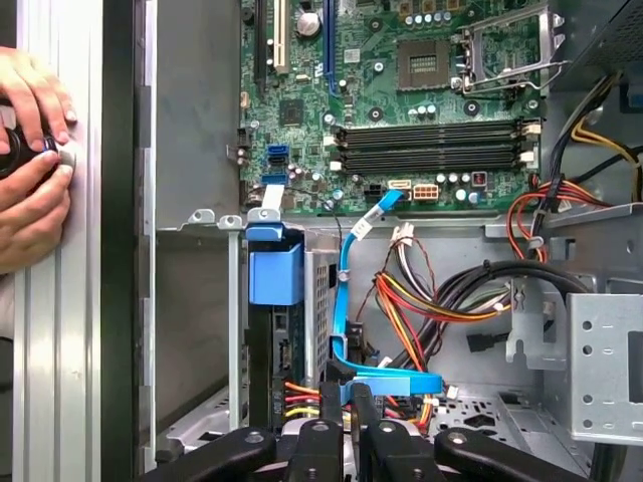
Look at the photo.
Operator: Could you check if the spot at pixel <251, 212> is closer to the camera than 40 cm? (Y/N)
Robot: Y
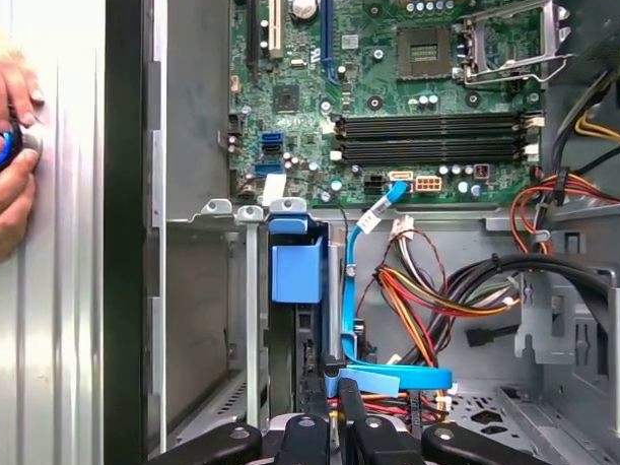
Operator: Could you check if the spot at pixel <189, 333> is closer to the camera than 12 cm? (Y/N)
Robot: N
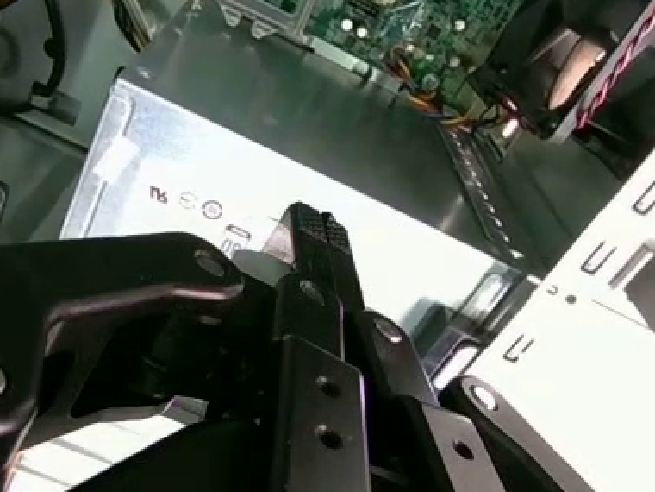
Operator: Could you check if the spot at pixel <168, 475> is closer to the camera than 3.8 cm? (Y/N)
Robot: N
